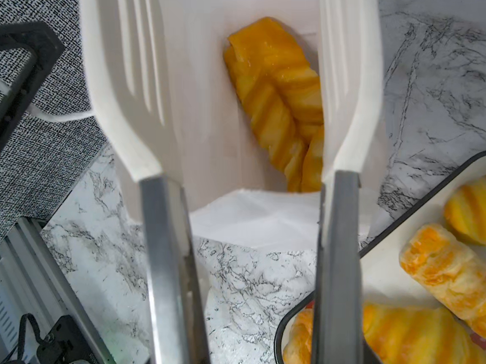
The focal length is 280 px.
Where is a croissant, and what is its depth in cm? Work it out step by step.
Pixel: (473, 287)
Endpoints: (447, 307), (485, 263)
Apparent size = √((485 - 447)² + (307 - 263)²) = 58 px
Physical size ≈ 5.4 cm
Depth = focal length × physical size / apparent size = 280 × 5.4 / 58 = 26.1 cm
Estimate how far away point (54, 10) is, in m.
0.423
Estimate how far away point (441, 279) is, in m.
0.278
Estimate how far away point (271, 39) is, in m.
0.232
